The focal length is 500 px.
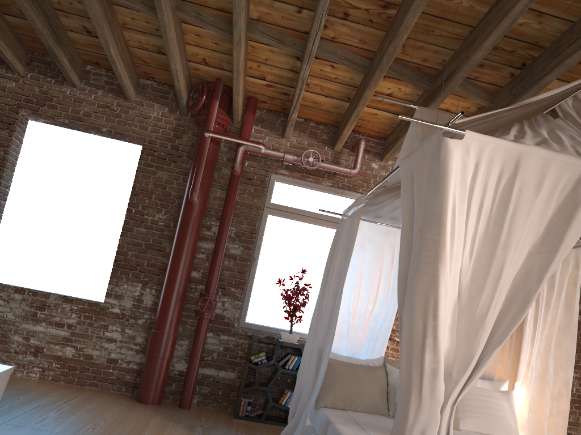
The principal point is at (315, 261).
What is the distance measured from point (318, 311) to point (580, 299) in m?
3.77

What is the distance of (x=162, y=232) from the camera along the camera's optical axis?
5.42 meters

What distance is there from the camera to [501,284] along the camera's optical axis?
218cm

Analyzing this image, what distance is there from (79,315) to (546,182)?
15.4ft

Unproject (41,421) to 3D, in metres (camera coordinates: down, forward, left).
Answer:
(1.21, 3.76, 2.05)

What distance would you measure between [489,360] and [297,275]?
11.4ft

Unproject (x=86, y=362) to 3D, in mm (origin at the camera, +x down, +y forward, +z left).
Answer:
(1061, 5195, 2372)

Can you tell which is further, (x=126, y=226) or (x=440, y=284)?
(x=126, y=226)

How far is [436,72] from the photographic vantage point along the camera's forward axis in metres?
4.38

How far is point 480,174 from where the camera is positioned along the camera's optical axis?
223cm

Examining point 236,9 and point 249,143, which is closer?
point 236,9

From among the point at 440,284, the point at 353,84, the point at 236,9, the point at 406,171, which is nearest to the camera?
the point at 440,284

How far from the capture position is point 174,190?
548cm

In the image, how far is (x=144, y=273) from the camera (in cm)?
536

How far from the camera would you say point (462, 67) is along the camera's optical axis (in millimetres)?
3789

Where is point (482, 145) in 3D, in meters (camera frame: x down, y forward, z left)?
(-0.52, 2.23, -0.74)

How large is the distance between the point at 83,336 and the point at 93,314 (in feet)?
0.83

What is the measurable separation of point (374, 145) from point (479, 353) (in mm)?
4123

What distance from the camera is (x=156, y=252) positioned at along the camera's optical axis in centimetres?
540

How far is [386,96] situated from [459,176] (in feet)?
9.86

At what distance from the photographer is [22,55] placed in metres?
5.27

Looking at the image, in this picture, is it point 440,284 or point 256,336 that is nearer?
point 440,284

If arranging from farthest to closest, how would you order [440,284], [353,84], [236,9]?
1. [353,84]
2. [236,9]
3. [440,284]
